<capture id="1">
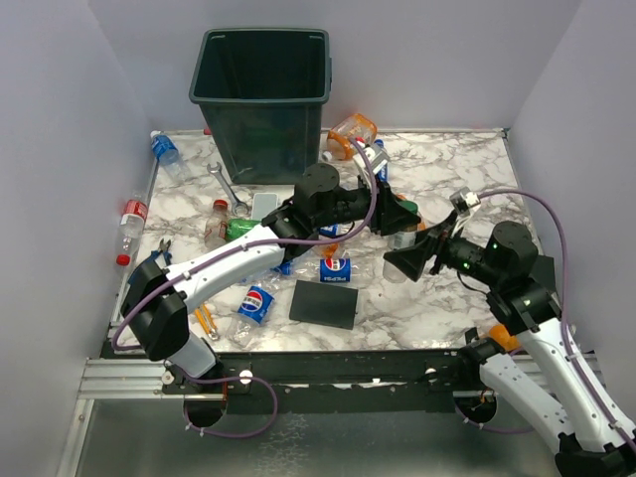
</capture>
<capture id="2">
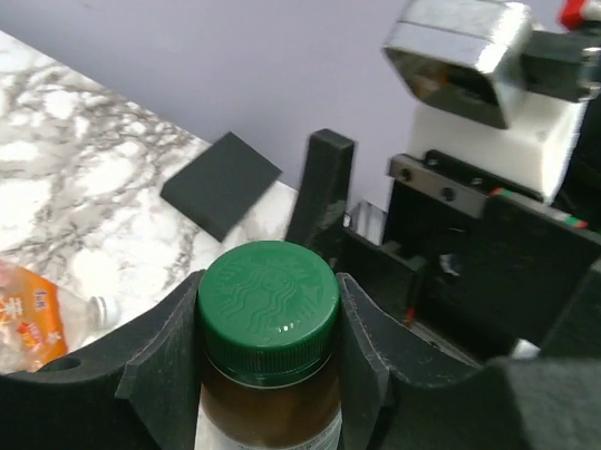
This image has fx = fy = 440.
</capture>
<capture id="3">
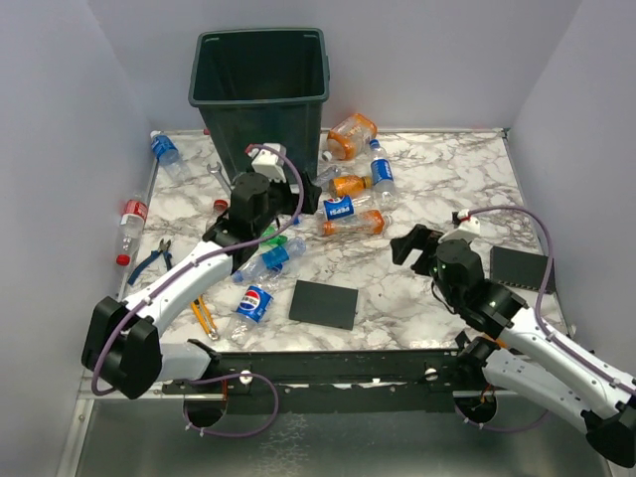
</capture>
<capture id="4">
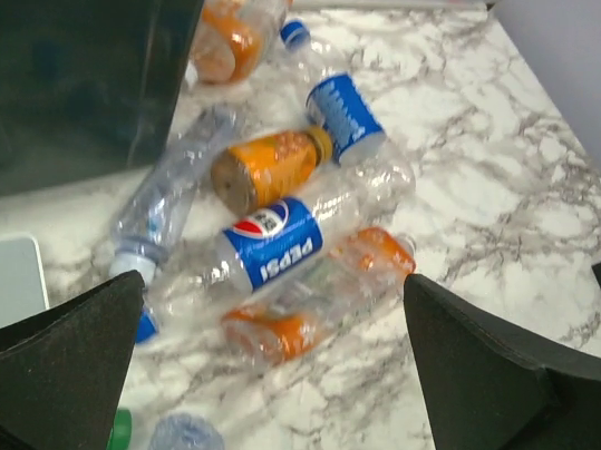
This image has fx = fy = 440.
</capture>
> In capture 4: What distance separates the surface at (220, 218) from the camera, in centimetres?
Roughly 40.4 cm.
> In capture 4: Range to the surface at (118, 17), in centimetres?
I'd say 22.1 cm.
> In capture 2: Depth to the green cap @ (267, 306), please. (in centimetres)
Maybe 11.7 cm.
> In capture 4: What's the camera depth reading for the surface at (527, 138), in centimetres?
About 62.3 cm from the camera.
